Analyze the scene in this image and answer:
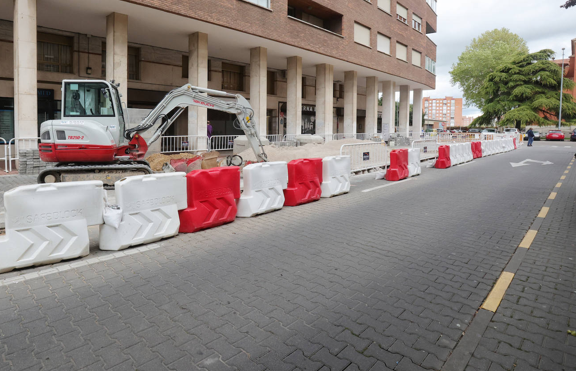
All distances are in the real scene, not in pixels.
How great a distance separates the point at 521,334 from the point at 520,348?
10.2 inches

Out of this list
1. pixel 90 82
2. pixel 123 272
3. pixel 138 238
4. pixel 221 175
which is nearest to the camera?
pixel 123 272

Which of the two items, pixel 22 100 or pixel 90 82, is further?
pixel 22 100

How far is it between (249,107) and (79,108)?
513 cm

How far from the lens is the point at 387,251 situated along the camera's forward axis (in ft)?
18.7

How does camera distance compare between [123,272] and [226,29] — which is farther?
[226,29]

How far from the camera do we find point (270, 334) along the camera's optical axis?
335 centimetres

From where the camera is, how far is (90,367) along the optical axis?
2.89m

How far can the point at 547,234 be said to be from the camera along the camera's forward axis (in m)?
6.60

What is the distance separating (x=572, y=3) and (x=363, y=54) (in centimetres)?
1364

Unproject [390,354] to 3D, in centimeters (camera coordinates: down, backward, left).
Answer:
(131, -308, -79)

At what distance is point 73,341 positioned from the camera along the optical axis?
3255 millimetres

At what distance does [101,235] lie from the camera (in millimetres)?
5760

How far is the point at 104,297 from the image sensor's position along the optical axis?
4.10m

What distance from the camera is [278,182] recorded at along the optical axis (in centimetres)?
866

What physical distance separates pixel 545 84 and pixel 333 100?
127 feet

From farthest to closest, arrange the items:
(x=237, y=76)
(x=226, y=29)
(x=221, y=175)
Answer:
1. (x=237, y=76)
2. (x=226, y=29)
3. (x=221, y=175)

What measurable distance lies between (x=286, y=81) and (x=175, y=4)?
44.6 feet

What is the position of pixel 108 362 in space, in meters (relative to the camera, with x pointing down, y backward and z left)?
(1.32, -2.95, 1.34)

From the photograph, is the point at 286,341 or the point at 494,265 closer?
the point at 286,341

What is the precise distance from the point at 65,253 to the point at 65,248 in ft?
0.21

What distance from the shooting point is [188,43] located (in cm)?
2186

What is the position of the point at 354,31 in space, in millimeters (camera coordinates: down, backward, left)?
(-11124, -28964, -4830)
